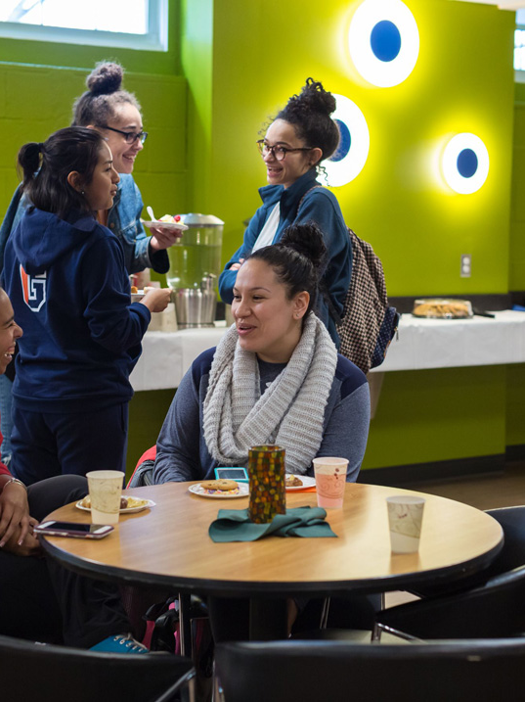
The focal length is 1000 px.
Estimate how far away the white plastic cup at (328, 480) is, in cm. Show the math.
Edges: (330, 457), (330, 508)
Actual span ≈ 10.0 cm
Apparent span = 508 - 457 = 51 px
Distance = focal length * actual span / apparent span = 1000 * 10.0 / 51 = 196.1 cm
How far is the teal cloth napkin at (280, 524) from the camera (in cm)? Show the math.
Edges: (208, 528), (328, 523)
Actual span ≈ 21.6 cm
Apparent span = sqrt((328 - 208)^2 + (528 - 523)^2) = 120 px
Distance = focal length * actual span / apparent span = 1000 * 21.6 / 120 = 180.0 cm
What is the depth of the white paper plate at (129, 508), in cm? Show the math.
Edges: (75, 504), (155, 505)
Actual span ≈ 15.9 cm
Apparent span = sqrt((155 - 75)^2 + (505 - 504)^2) = 80 px
Distance = focal length * actual span / apparent span = 1000 * 15.9 / 80 = 198.8 cm
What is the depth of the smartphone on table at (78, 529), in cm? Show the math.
Edges: (34, 526), (110, 533)
Actual span ≈ 13.7 cm
Apparent span = sqrt((110 - 34)^2 + (533 - 526)^2) = 76 px
Distance = focal length * actual span / apparent span = 1000 * 13.7 / 76 = 180.3 cm
